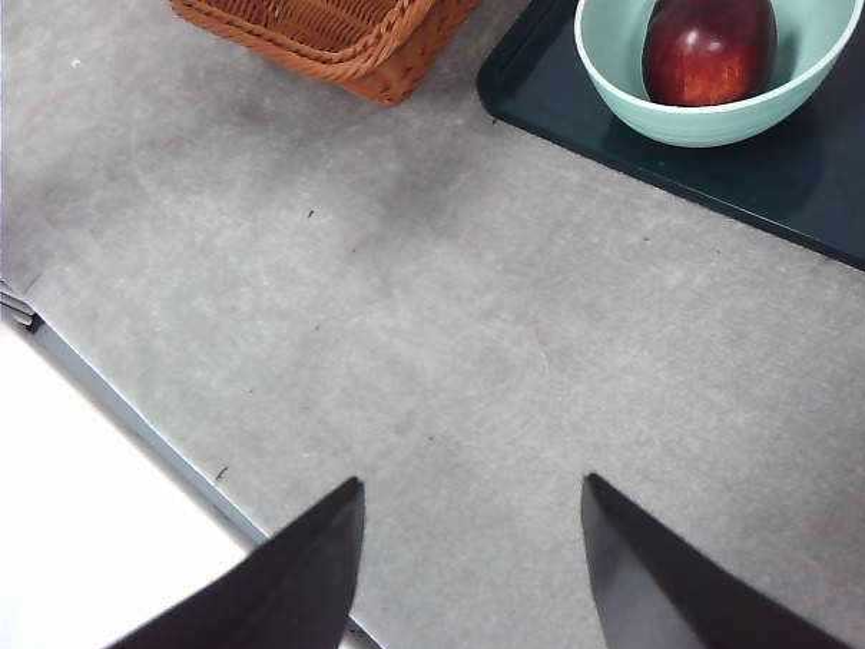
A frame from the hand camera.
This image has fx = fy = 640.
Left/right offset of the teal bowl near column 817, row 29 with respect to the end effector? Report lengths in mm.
155 to the right
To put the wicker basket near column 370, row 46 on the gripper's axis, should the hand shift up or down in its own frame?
up
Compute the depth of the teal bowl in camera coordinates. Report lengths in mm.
289
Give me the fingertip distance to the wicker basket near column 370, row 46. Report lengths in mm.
286
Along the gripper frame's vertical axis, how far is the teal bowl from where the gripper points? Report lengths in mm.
98 up
